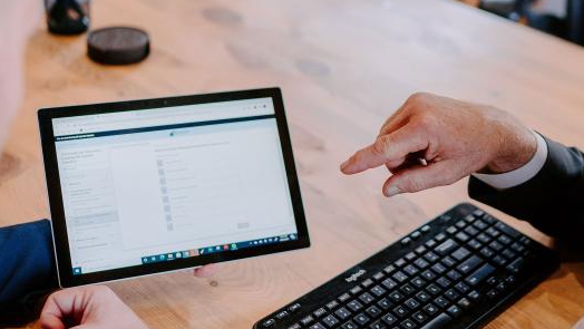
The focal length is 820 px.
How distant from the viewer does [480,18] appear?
69.2 inches

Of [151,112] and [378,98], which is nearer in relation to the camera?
[151,112]

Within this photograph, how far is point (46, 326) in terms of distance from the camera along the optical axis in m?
0.86

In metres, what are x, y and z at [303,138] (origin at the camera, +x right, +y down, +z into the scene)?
(0.02, -0.04, 1.30)

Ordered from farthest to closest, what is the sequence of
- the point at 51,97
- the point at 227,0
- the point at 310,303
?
the point at 227,0 > the point at 51,97 > the point at 310,303

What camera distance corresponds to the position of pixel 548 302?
3.31ft

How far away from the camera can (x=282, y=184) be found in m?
0.98

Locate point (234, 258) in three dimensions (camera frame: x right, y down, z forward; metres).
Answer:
(-0.07, 0.11, 0.96)

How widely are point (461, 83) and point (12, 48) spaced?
3.33 feet

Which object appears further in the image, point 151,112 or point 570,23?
point 570,23

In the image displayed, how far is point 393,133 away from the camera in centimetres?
103

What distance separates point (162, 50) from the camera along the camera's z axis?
5.06 feet

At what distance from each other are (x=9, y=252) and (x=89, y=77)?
1.89 feet

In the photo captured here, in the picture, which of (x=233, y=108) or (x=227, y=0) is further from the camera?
(x=227, y=0)

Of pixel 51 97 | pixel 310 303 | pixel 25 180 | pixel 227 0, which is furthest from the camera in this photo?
pixel 227 0

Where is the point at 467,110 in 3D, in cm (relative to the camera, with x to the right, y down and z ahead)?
(23, -7, 107)

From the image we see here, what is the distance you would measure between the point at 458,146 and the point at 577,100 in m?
0.50

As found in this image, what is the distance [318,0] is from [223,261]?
0.97 meters

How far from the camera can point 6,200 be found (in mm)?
1120

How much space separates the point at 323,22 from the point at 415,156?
690 mm

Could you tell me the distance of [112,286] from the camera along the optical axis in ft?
3.24

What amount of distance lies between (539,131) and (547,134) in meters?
0.01

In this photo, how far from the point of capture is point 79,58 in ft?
4.96
